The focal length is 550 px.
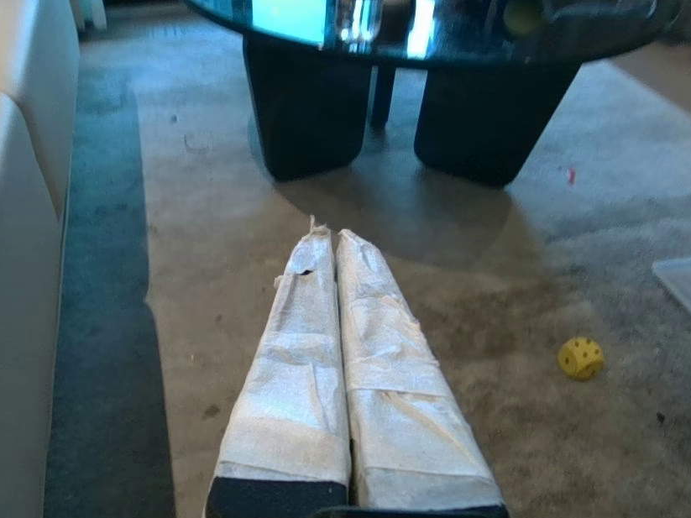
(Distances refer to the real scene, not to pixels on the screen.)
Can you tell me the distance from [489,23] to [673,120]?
101.5 cm

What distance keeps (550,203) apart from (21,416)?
1141mm

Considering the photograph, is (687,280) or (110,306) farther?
(687,280)

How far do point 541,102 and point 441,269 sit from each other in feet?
1.275

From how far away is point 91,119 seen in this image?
141.3cm

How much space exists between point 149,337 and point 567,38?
2.668 ft

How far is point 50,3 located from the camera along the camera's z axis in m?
1.012

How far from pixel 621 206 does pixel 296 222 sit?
0.736 metres

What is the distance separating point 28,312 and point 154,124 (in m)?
0.958

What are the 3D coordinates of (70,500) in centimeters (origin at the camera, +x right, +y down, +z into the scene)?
(-37.3, 33.0, 69.0)

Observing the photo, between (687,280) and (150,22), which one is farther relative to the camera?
(150,22)

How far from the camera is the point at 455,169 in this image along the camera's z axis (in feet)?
4.345

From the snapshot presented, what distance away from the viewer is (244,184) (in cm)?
125.2

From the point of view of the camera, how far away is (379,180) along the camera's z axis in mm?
1303

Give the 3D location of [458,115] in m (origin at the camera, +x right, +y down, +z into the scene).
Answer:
(0.240, -0.312, 1.234)

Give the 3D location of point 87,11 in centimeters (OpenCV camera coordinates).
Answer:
(-90.0, -86.6, 182.6)

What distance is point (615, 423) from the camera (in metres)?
0.879

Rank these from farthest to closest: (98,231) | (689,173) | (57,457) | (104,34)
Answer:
(104,34) → (689,173) → (98,231) → (57,457)

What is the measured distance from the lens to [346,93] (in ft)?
3.851

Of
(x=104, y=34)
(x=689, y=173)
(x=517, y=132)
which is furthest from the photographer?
(x=104, y=34)

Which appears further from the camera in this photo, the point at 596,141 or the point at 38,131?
the point at 596,141

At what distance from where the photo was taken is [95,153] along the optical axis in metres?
1.296

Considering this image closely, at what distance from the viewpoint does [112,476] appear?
0.723 meters
